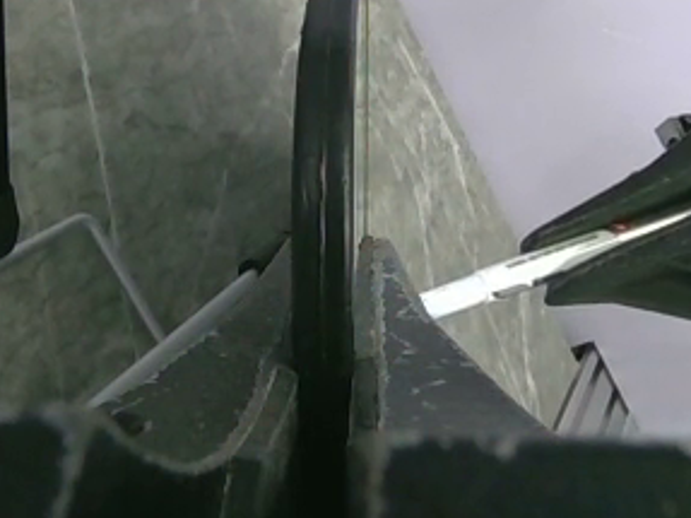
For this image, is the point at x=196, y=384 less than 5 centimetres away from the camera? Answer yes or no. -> No
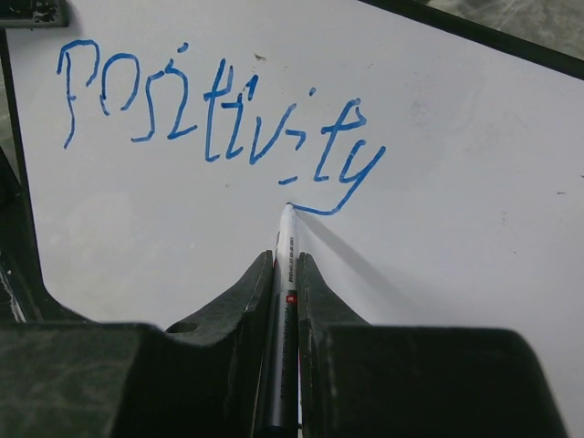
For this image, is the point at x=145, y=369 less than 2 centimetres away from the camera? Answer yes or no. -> No
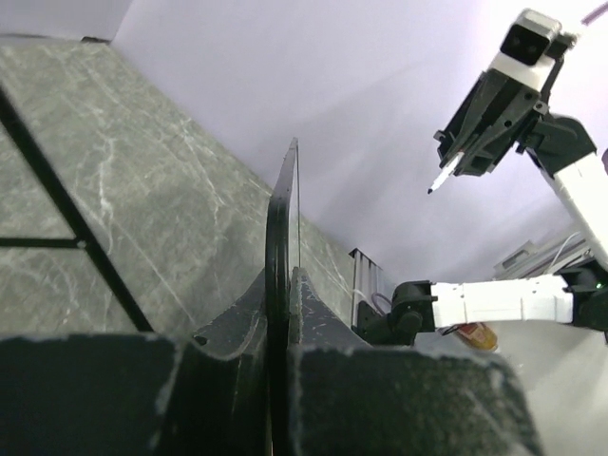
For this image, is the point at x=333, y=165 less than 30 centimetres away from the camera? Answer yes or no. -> No
